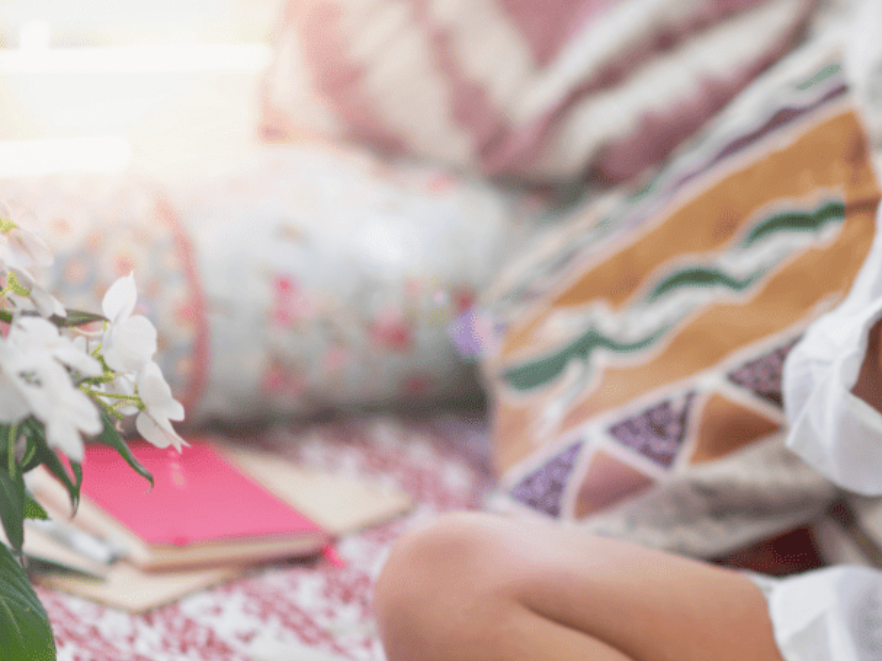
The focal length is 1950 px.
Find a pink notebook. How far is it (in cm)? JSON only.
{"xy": [191, 509], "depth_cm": 136.9}
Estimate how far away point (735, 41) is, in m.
1.600
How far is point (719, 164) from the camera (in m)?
1.502
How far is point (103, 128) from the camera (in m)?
1.837
